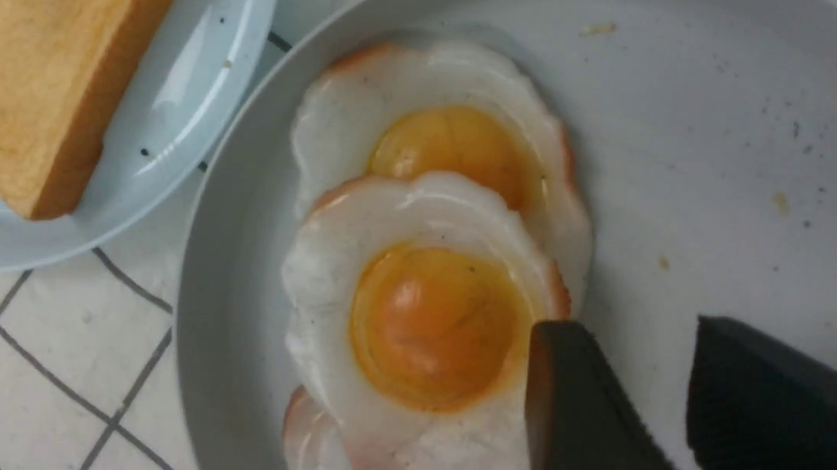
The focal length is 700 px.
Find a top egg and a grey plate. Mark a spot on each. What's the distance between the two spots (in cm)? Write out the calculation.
Top egg: at (437, 324), depth ≈ 15.4 cm
Grey plate: at (699, 107), depth ≈ 15.9 cm
Difference across the image ≈ 7.7 cm
Depth difference = 15.9 − 15.4 = 0.5 cm
Total distance = √(difference across the image² + depth difference²) = √(7.7² + 0.5²) = 7.7 cm
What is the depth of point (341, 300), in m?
0.168
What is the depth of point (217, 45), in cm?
18.7
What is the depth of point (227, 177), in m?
0.175
